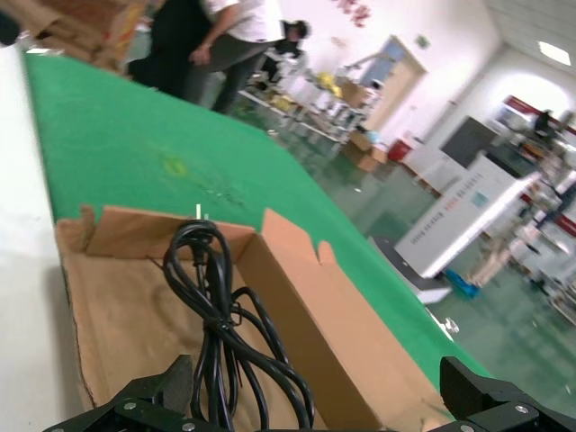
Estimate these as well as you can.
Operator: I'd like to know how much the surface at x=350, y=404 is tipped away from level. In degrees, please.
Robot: 83
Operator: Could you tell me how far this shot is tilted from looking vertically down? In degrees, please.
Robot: 66
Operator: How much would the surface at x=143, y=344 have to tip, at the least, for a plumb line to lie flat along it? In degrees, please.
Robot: 87
